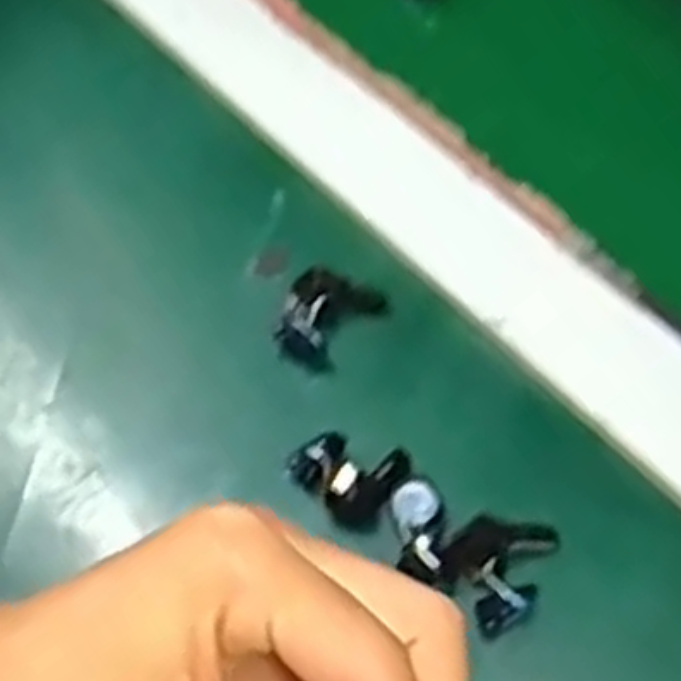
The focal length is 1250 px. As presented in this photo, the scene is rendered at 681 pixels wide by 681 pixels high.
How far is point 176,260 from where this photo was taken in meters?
0.419

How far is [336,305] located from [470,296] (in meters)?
0.043

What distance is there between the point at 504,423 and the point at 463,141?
0.358 ft

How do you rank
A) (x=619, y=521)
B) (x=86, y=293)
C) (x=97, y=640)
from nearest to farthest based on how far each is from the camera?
(x=97, y=640)
(x=619, y=521)
(x=86, y=293)

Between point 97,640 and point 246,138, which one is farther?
point 246,138

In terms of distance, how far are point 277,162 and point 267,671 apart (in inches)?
7.69

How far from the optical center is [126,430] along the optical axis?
0.390 m

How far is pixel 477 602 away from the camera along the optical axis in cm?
34.8

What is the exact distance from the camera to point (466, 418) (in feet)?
1.265

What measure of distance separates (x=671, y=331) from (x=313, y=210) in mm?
123

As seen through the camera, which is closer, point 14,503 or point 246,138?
point 14,503

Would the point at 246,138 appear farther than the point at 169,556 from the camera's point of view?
Yes

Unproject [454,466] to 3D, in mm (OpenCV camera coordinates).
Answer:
(34, 38, 376)

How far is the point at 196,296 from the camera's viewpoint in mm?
412

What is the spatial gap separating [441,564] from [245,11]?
0.229 m

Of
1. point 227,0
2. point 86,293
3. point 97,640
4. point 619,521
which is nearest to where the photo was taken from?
point 97,640

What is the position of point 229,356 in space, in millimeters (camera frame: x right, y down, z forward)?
(-36, 5, 398)

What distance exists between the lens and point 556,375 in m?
0.392

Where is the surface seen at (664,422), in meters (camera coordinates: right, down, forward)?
(0.097, 0.024, 0.382)

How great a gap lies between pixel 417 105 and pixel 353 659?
243 millimetres

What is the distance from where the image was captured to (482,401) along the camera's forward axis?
0.389 metres

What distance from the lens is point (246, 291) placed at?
0.411 meters

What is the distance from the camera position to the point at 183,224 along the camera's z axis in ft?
1.395
